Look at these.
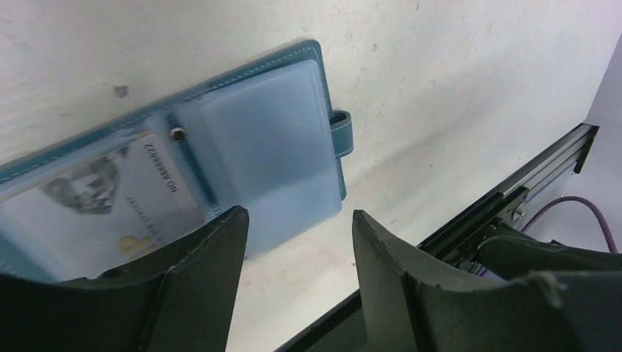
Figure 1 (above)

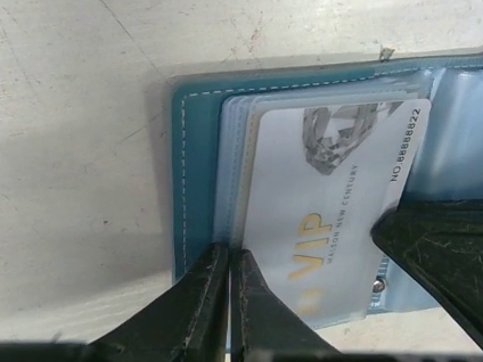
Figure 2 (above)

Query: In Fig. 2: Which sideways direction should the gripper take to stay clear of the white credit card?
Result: Left.
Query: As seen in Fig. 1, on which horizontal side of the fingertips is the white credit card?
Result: Left.
